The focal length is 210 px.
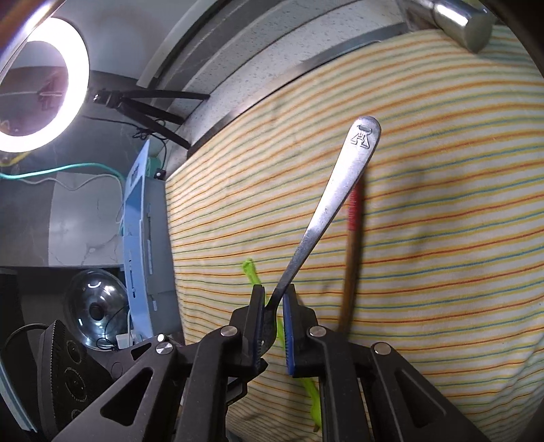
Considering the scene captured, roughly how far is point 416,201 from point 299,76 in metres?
0.19

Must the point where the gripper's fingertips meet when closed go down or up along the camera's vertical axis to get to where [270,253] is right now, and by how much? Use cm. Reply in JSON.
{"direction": "up", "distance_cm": 2.3}

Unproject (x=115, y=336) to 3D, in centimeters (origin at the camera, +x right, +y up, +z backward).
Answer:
(-57.1, -36.0, -53.2)

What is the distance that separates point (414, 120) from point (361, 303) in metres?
0.11

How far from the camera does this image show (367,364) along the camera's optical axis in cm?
6.3

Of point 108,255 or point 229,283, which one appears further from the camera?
point 108,255

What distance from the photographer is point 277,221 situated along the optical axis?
15.7cm

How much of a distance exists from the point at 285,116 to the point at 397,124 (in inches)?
3.61

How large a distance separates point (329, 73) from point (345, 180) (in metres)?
0.12

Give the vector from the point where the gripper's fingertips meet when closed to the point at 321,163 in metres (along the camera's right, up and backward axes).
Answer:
(0.031, 0.085, -0.003)

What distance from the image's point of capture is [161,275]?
0.27 meters

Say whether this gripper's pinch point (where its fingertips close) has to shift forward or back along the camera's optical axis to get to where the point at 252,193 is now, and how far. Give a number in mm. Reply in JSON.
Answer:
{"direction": "forward", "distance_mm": 48}

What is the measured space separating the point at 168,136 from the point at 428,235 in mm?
380

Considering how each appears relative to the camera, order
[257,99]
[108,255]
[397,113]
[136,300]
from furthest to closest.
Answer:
[108,255] → [136,300] → [257,99] → [397,113]

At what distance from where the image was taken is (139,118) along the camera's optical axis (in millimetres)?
253

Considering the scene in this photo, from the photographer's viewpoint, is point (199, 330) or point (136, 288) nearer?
point (199, 330)

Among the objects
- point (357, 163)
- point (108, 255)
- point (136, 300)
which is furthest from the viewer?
point (108, 255)

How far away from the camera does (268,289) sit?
16.3 cm

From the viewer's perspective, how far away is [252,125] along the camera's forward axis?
176mm

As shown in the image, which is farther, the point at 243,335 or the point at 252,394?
the point at 252,394

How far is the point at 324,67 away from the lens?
125 mm

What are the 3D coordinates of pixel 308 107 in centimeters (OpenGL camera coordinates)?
(2.7, 9.9, -13.8)

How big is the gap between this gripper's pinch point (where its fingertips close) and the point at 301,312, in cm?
3.3

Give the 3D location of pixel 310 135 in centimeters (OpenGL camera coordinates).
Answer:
(2.7, 7.3, -13.7)

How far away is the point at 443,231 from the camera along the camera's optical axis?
83 millimetres

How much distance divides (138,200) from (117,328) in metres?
0.53

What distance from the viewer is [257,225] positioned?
17.2cm
